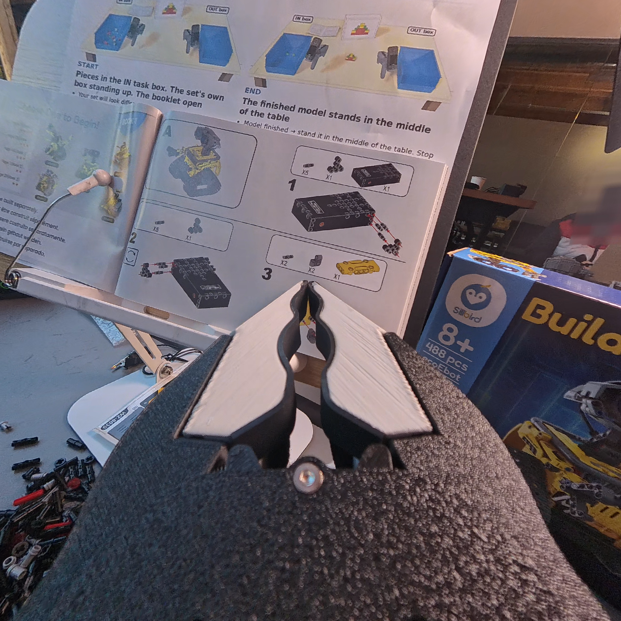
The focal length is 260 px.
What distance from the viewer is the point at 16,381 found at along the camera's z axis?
0.29 m

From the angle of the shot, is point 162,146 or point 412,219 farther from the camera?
point 162,146

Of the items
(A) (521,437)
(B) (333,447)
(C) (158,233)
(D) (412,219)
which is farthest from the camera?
(B) (333,447)

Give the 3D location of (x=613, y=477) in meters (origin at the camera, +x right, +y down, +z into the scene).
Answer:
(0.215, 0.119, 0.185)

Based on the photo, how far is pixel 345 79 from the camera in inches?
6.20

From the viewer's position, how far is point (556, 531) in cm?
22.0

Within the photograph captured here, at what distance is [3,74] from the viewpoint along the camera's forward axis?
3566 mm

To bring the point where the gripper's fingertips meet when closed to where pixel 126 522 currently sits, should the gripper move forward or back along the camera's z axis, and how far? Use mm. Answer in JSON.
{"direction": "back", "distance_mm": 104}

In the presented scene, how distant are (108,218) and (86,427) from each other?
212 millimetres

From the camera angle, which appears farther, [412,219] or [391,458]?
[412,219]

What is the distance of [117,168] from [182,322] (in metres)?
0.12

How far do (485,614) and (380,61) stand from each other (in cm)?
22.5

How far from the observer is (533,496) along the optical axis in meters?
0.22

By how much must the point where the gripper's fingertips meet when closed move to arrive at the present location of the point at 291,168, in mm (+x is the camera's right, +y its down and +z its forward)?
(-12, -72, 6)

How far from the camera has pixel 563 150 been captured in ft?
8.34

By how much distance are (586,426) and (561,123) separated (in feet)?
12.35

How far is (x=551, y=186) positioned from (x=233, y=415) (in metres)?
3.71

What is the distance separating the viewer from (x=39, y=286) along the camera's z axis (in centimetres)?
17.0

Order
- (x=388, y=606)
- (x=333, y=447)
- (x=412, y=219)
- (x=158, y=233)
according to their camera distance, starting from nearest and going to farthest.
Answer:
(x=388, y=606) → (x=412, y=219) → (x=158, y=233) → (x=333, y=447)

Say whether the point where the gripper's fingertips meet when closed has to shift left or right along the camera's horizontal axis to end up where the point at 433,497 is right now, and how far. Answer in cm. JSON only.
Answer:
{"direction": "right", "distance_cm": 2.3}

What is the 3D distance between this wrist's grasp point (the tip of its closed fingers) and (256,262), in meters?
0.04

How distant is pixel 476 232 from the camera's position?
157.6 centimetres

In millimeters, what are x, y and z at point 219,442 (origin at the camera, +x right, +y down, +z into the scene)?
(-22, 31, 62)

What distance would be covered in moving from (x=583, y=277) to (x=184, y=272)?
5.619 feet

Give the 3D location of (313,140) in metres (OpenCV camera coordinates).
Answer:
(0.002, -0.102, 0.157)

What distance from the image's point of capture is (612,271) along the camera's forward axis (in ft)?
4.79

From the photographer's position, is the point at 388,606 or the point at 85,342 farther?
the point at 85,342
